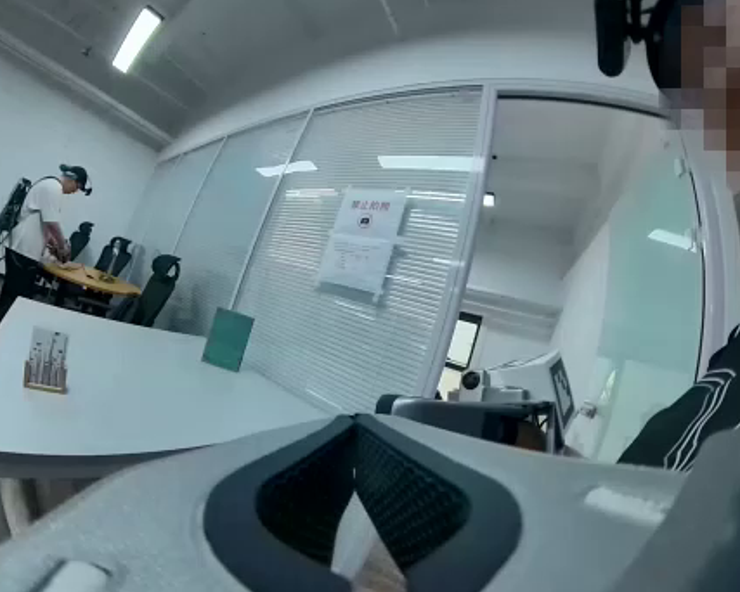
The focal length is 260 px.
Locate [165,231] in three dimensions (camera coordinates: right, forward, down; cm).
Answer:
(-204.8, 216.6, -64.4)

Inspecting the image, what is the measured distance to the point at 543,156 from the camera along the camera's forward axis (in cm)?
260.8

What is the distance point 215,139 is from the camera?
7.232 feet

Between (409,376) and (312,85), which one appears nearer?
(409,376)

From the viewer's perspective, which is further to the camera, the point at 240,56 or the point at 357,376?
the point at 240,56

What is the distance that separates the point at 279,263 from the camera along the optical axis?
133.0 centimetres

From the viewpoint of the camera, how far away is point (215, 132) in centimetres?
228.6

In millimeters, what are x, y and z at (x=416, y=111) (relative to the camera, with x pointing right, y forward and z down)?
(256, 1202, -976)

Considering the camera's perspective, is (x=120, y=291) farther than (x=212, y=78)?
No

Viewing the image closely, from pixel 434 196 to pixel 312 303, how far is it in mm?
717

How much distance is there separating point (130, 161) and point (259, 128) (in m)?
2.947

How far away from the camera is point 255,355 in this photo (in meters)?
1.252

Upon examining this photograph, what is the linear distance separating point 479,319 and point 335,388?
3409mm

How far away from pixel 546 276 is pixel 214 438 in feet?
13.635

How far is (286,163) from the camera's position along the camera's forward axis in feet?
5.018

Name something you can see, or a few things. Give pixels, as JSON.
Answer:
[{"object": "card stand", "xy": [45, 362]}]

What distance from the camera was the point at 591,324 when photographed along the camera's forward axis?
1.921 metres

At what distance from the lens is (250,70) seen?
8.129 ft
